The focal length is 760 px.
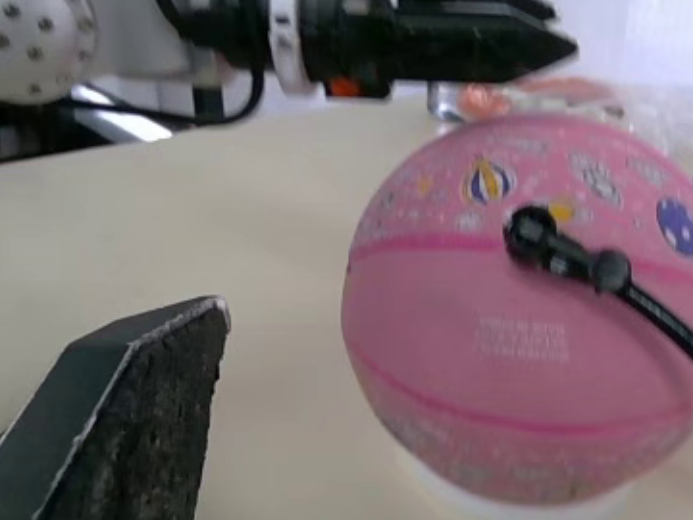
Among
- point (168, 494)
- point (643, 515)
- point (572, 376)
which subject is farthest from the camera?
point (643, 515)

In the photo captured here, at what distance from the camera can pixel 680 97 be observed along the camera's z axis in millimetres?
739

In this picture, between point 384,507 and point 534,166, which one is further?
point 384,507

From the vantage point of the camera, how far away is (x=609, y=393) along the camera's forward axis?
0.885 feet

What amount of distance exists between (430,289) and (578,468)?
93 mm

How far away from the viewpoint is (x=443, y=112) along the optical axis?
0.917 metres

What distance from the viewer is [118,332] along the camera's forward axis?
0.081 m

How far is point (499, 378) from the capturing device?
0.274 metres

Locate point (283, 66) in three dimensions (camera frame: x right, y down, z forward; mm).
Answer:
(-25, -80, 312)

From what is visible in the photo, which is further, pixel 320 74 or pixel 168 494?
pixel 320 74

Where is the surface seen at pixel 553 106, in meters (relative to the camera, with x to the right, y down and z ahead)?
(0.221, -0.164, 0.783)

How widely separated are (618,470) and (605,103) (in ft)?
1.910

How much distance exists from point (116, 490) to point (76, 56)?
0.269 meters

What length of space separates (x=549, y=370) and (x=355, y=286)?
0.092 meters

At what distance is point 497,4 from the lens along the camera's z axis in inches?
11.92

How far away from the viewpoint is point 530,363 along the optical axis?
26.9 centimetres

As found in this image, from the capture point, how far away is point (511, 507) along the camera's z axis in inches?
13.53

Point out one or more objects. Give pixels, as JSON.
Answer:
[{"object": "needle", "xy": [534, 235]}]
